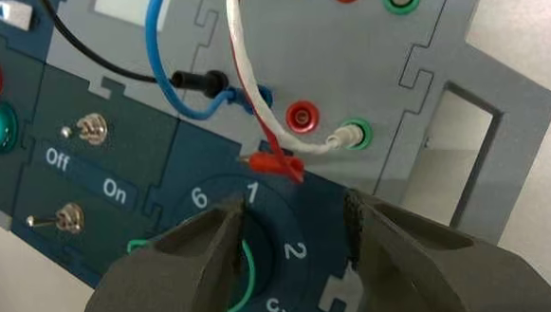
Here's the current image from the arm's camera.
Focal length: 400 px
3D distance between the point at (434, 205) and the point at (321, 23): 5.0 in
estimated depth of the point at (96, 212): 8.7 in
farther item, the point at (321, 23) vs the point at (434, 205): the point at (434, 205)
distance from camera to the point at (316, 71): 6.6 in
the point at (410, 140)–the point at (316, 71) distance: 1.9 in
estimated depth of the point at (410, 140): 6.1 in
the point at (182, 236) distance to camera: 3.8 in
